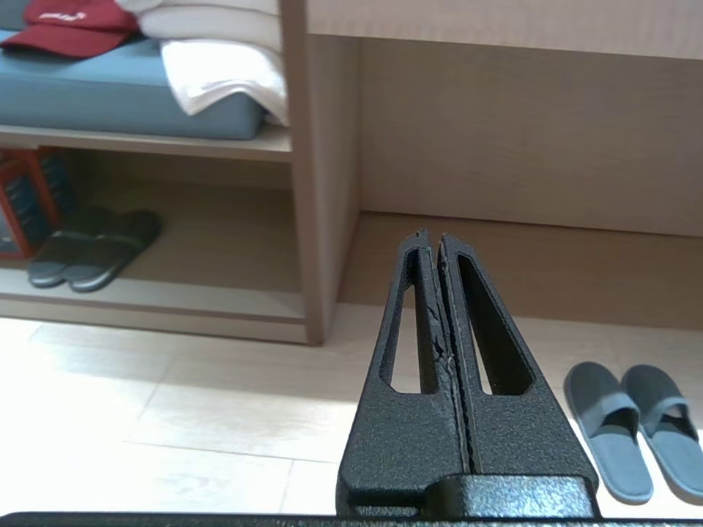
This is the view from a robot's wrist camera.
1. What's the z-distance of the point at (545, 334) from the camera? A rough figure will do. Say it as you would aloud.
one hundred centimetres
2. Which object, the point at (231, 211) or the point at (461, 28), has more distance to the camera?
the point at (231, 211)
3. the depth at the point at (110, 48)? A rough figure will do. Say it as you would aloud.
eighty-one centimetres
